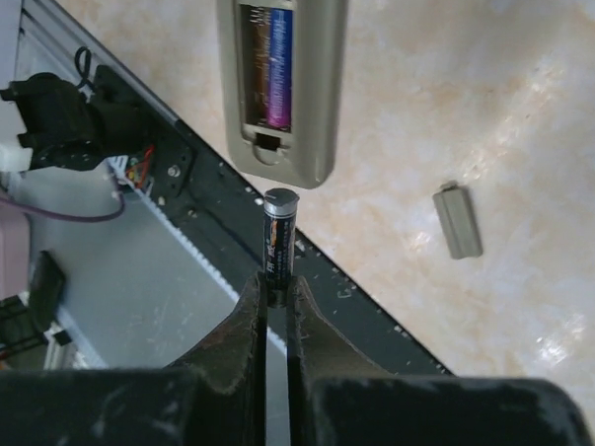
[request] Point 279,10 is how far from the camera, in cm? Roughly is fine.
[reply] Roughly 14cm.
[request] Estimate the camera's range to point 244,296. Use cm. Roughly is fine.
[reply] The depth is 11cm.
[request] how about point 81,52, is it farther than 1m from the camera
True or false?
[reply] false
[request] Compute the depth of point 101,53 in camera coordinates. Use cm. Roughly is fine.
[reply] Roughly 54cm.
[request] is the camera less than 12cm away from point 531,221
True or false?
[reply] false
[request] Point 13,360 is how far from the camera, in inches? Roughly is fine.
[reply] Depth: 119in.
